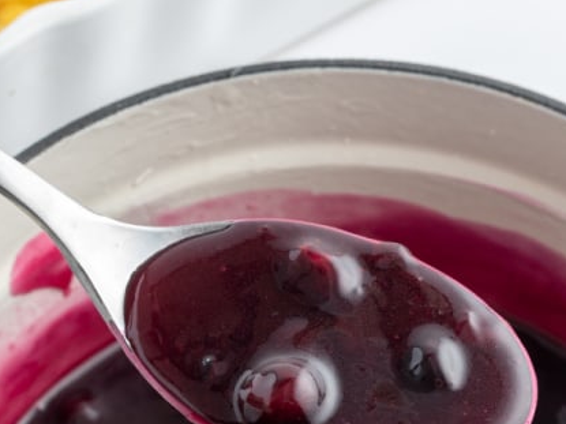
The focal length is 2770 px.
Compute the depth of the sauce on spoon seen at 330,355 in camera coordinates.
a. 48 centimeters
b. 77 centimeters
a
